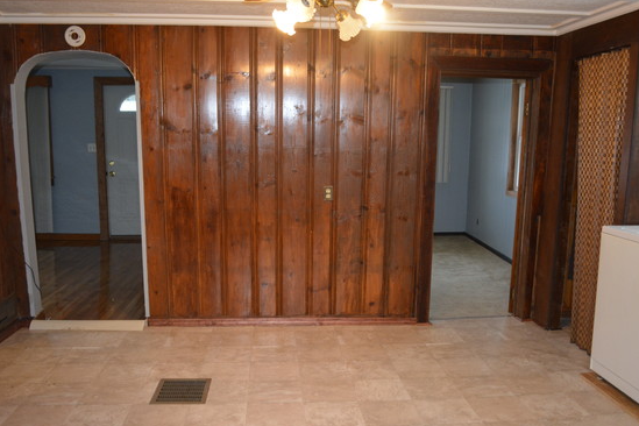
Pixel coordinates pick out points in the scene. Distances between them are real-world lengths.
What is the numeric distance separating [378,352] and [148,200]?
222 centimetres

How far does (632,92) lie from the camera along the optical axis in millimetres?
3429

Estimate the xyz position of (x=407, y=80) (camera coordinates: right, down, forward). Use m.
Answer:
(0.73, -1.08, 4.38)

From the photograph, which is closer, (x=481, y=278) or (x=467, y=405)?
(x=467, y=405)

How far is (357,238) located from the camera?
4.49 meters

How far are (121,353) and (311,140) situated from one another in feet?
7.15

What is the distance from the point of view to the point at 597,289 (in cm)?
345

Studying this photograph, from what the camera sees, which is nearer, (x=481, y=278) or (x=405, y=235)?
(x=405, y=235)

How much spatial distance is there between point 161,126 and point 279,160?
3.22 feet

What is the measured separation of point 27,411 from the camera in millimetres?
3107

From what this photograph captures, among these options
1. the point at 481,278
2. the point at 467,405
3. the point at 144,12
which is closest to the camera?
the point at 467,405

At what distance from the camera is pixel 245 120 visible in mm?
4350

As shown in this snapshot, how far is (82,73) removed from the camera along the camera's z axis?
761 cm

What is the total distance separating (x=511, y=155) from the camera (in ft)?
22.3

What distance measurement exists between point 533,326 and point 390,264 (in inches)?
52.8

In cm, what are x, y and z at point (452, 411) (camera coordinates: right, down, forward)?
(78, 117, 308)

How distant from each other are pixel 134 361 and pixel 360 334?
1.72 m

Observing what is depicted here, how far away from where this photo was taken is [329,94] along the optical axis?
4.35m

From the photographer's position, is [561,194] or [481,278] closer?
[561,194]

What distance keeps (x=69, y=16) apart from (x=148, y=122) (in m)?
0.94

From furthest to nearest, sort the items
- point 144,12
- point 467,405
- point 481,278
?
point 481,278 > point 144,12 > point 467,405

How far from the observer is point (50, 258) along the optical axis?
6.87 metres

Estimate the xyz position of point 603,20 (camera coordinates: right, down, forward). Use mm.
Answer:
(2020, -1369, 3760)
